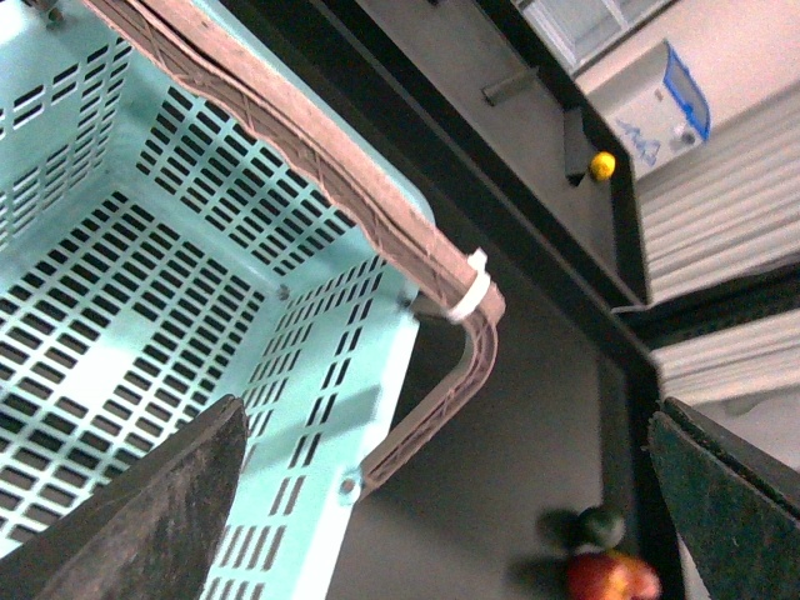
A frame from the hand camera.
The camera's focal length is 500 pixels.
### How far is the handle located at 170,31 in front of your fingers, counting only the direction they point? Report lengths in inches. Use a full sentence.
The along-axis distance from the fingertips to the handle located at 170,31 works out to 3.9 inches.

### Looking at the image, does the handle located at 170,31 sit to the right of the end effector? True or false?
false

